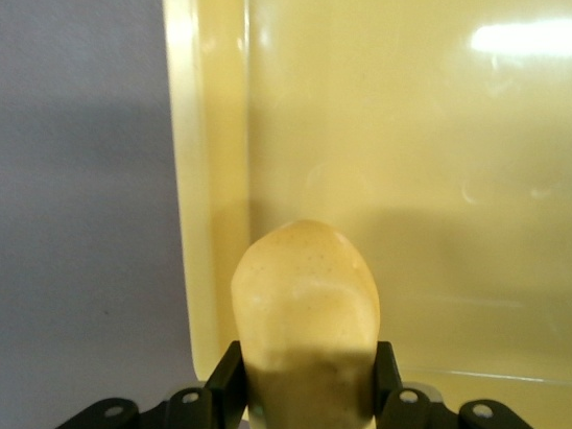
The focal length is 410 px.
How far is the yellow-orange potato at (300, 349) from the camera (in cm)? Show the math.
Physical size ≈ 4.7 cm
Edge pixels: (244, 358), (377, 339)
Size in the image = √((377 − 244)² + (358 − 339)²) = 134 px
Depth = focal length × physical size ÷ size in the image = 410 × 4.7 ÷ 134 = 14.4 cm
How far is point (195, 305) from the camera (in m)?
0.217
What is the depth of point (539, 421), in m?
0.232
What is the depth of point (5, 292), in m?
0.259
